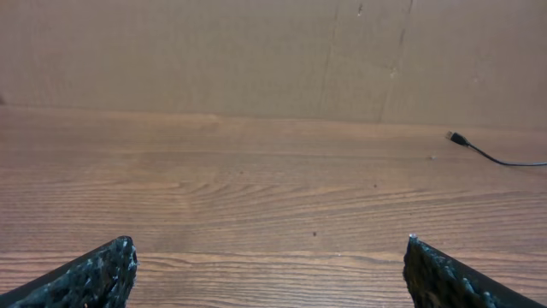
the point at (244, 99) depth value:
606 mm
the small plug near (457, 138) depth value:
580 mm
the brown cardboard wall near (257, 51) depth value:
561 mm
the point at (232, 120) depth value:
596 mm
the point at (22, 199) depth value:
344 mm
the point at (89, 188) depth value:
371 mm
